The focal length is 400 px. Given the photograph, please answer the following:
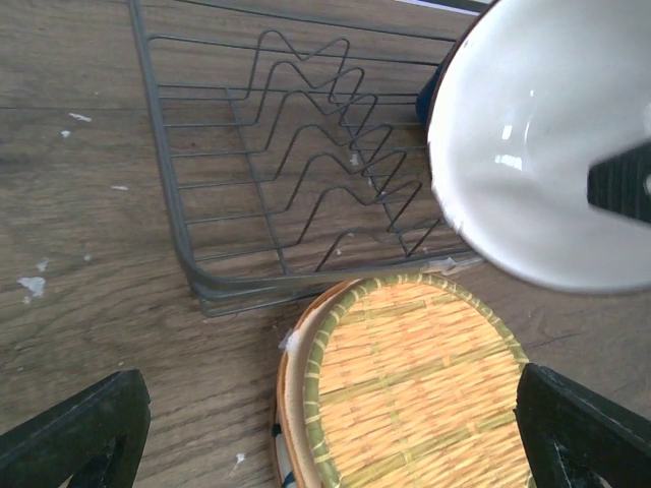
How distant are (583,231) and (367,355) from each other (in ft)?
0.511

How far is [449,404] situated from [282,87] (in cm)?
32.6

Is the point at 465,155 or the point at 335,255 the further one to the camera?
the point at 335,255

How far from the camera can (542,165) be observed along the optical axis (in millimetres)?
158

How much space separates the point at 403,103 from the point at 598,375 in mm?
342

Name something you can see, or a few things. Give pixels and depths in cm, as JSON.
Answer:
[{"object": "woven plate", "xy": [417, 386], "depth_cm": 26.9}, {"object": "cream plate", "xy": [287, 397], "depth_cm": 23.0}]

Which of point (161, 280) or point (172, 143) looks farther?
point (172, 143)

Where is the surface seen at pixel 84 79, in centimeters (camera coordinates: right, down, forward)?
(-20.0, -13.7, 32.2)

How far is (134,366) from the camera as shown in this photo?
23.9 cm

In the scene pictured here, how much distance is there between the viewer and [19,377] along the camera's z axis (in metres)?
0.217

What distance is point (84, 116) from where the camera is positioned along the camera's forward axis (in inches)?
12.09

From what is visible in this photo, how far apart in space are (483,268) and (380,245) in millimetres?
110

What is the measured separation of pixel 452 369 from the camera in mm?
283

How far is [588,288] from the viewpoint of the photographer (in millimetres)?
135

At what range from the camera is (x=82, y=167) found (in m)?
0.287

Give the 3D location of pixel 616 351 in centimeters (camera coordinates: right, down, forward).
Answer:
(29.0, 10.5, 39.7)

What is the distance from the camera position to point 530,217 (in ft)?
0.516

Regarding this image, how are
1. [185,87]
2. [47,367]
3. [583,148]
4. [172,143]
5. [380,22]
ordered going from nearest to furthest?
[583,148]
[47,367]
[172,143]
[185,87]
[380,22]
